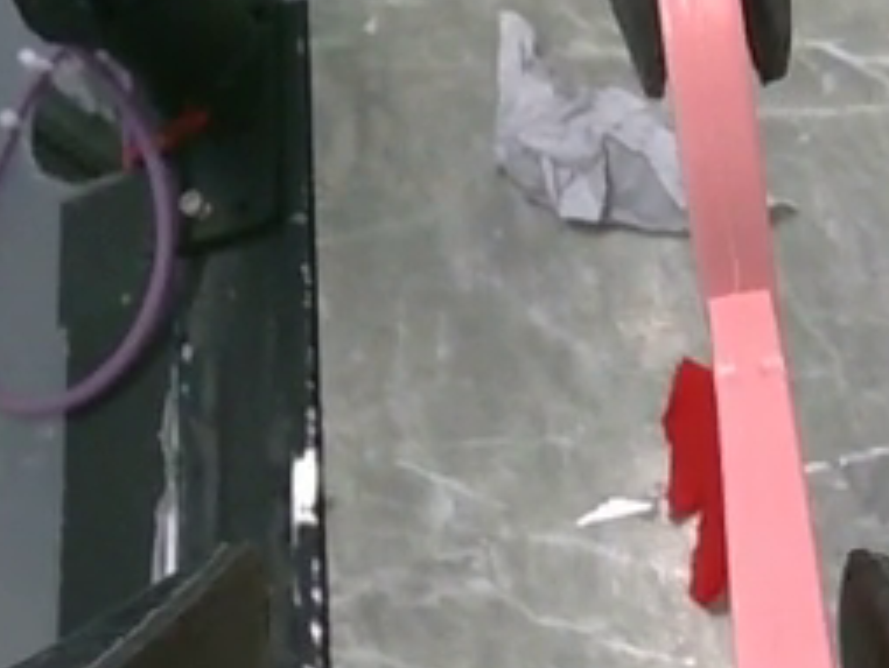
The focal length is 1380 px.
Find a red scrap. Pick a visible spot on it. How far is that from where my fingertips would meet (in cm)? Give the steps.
Where the fingertips would meet: at (547, 590), depth: about 14.9 cm
Red scrap: at (691, 410), depth: about 47.9 cm
Ahead = object depth - fingertip depth = 47.9 - 14.9 = 33.0 cm
Right of the fingertips: about 3.8 cm
Down from the fingertips: about -2.1 cm
Distance = sqrt(ahead^2 + right^2 + down^2) = sqrt(33.0^2 + 3.8^2 + (-2.1)^2) = 33.3 cm
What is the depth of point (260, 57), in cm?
60.2
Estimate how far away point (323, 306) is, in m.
0.557
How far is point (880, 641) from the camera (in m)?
0.125
